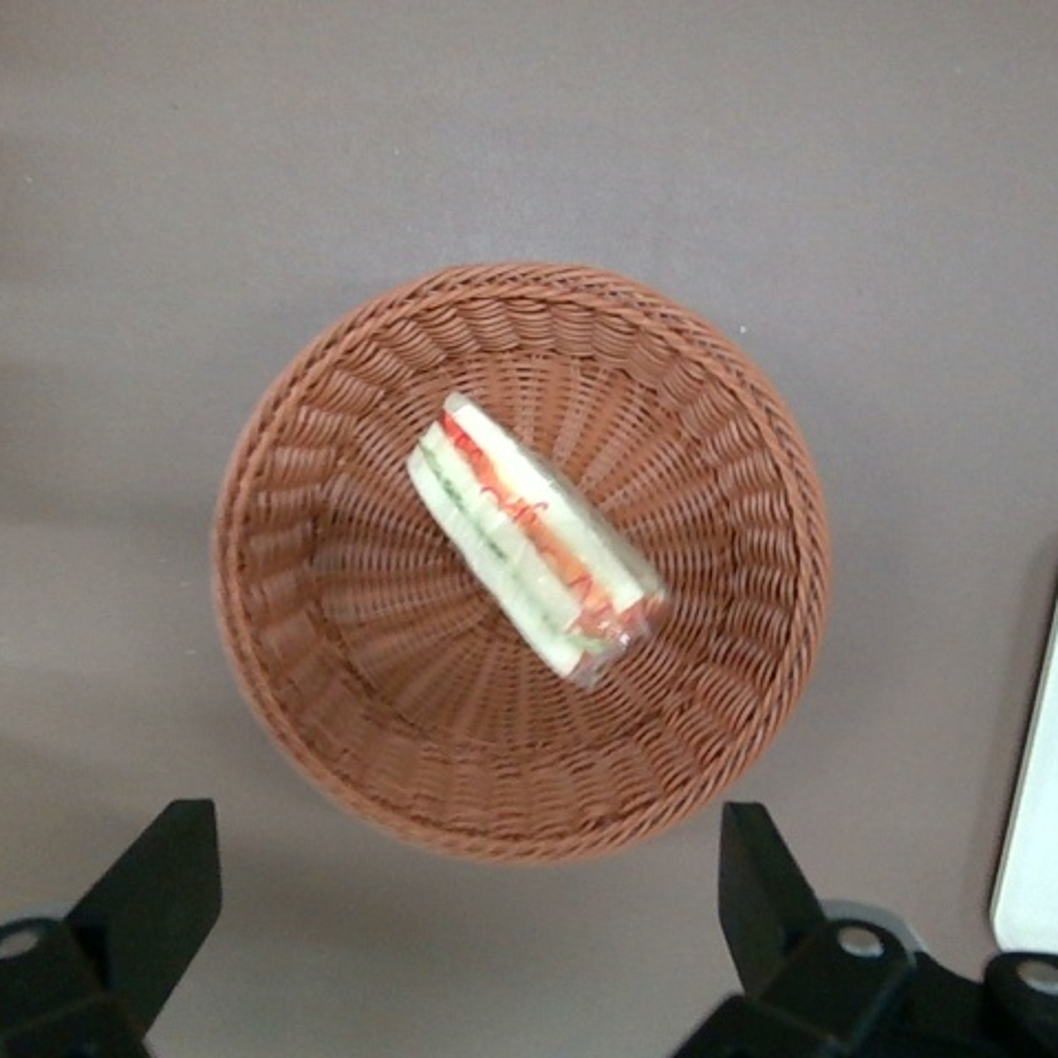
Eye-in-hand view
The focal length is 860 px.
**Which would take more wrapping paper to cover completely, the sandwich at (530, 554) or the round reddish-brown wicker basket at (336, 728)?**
the round reddish-brown wicker basket

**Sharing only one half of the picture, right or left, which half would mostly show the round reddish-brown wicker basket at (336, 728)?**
left

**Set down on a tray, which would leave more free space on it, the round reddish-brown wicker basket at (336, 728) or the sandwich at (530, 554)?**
the sandwich

